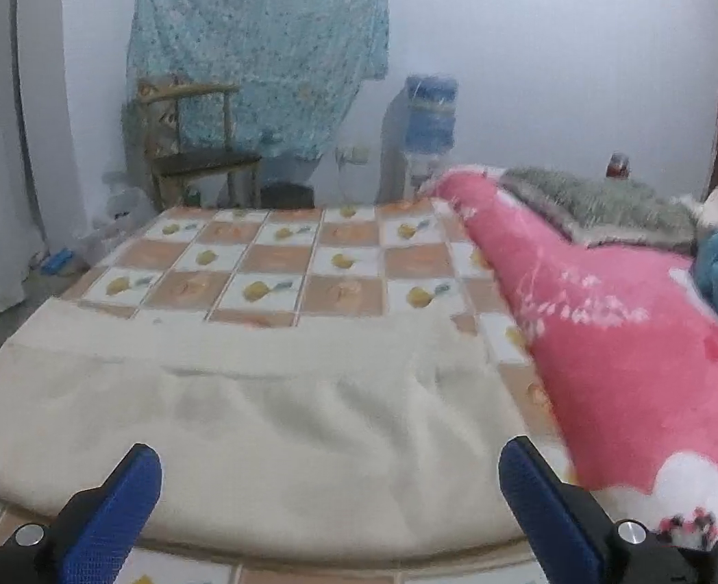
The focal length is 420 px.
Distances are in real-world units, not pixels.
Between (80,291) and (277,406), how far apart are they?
0.378 metres

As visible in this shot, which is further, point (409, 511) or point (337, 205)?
point (337, 205)

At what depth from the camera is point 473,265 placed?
576 millimetres

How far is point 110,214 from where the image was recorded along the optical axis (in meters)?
1.744

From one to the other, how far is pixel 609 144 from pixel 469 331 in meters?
2.281

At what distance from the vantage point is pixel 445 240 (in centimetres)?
63.9

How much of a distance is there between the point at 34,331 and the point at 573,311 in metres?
0.587

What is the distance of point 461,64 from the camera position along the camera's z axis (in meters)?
1.884

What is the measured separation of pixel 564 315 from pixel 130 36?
7.692 feet

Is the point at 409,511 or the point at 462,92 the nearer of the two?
the point at 409,511

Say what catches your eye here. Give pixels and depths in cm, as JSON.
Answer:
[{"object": "plush pink blanket", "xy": [674, 371], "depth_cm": 34.0}]

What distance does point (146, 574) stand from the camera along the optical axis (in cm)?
19.6

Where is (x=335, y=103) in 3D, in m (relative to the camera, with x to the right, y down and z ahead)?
(-0.105, -0.957, 1.987)

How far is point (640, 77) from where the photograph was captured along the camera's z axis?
72.68 inches

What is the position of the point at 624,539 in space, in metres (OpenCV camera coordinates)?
(0.055, 0.047, 0.061)

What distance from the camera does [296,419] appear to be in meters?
0.295

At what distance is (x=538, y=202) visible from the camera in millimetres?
728
